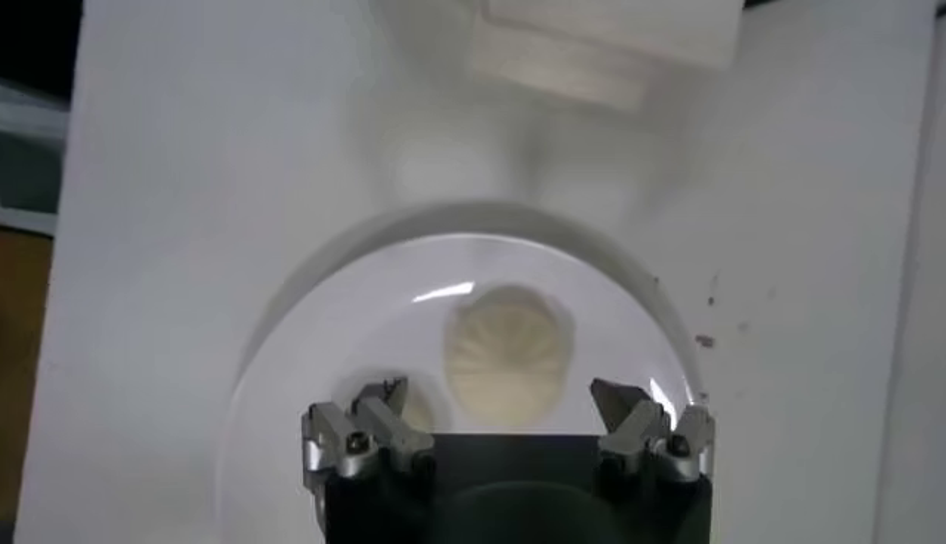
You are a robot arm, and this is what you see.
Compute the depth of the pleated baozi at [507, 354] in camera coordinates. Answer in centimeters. 32.5 cm
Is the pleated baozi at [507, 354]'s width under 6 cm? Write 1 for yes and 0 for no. 0
